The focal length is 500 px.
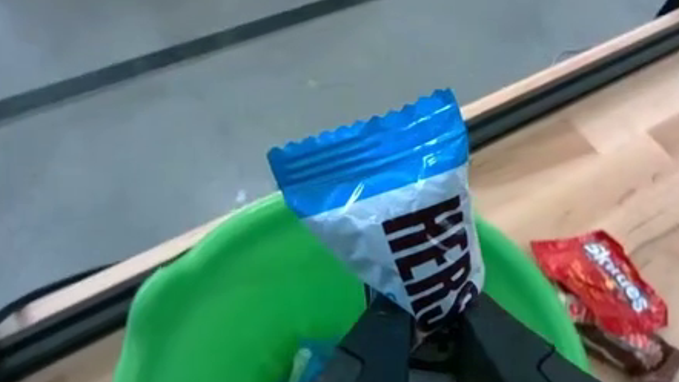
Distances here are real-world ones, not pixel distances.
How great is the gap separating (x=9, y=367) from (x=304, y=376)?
0.171 m

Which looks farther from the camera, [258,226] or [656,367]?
[656,367]

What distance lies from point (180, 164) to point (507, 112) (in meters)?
1.151

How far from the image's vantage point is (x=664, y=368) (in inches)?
11.29

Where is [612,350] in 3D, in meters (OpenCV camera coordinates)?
(0.170, 0.100, 0.289)

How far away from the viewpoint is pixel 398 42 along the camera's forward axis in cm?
165.5

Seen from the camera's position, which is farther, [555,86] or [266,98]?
[266,98]

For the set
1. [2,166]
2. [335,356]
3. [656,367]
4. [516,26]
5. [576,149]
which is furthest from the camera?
[516,26]

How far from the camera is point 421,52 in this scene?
5.349ft

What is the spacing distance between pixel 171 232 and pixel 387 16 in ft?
3.324

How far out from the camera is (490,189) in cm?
36.9

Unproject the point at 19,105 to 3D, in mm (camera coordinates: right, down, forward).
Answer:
(-896, -239, 1500)

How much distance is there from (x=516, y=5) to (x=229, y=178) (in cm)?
119.2

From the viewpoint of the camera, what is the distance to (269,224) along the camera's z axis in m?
0.207

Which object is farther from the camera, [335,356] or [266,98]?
[266,98]

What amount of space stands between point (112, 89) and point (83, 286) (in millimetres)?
1356

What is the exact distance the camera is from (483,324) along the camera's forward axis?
0.083 metres

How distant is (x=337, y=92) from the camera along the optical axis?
153.2 cm

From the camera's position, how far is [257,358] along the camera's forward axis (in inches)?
9.98

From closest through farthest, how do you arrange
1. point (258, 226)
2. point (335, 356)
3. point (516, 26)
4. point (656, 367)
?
point (335, 356), point (258, 226), point (656, 367), point (516, 26)

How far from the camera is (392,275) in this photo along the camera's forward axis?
0.287ft

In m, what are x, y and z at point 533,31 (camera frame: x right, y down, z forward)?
(0.671, -0.551, 1.692)

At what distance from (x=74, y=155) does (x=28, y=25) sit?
55.4 cm
